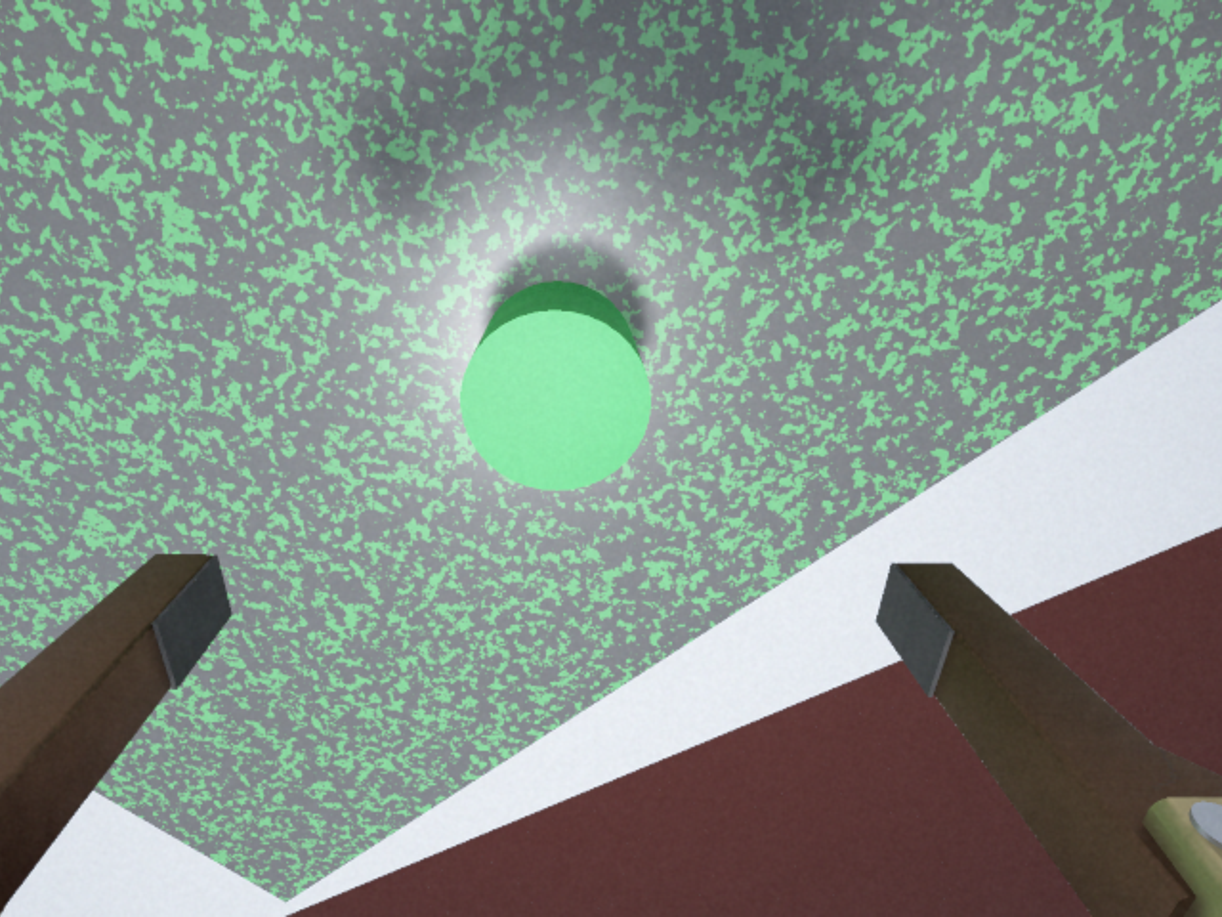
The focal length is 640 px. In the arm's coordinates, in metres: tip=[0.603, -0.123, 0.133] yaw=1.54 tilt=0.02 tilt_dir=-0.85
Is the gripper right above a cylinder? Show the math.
Cylinder: at (556, 388)
Spot straight below the gripper: (561, 384)
Offset right in the picture ≈ -0.001 m
Offset up in the picture ≈ -0.001 m
Picture right, in the arm's axes = (cos(yaw), sin(yaw)) = (cos(1.54), sin(1.54)) = (0.031, 1.000)
Picture up, in the arm's axes = (-sin(yaw), cos(yaw)) = (-1.000, 0.031)
Move = offset right * picture right + offset up * picture up = -0.001 * (0.031, 1.000) + (-0.001) * (-1.000, 0.031) = (0.001, -0.001) m
New position = tip + move = (0.603, -0.123) + (0.001, -0.001) = (0.604, -0.124) m
Distance to move = sqrt(0.001^2 + (-0.001)^2) = 0.001 m
Lined up (within 0.02 m)? 0.001 < 0.02, so yes
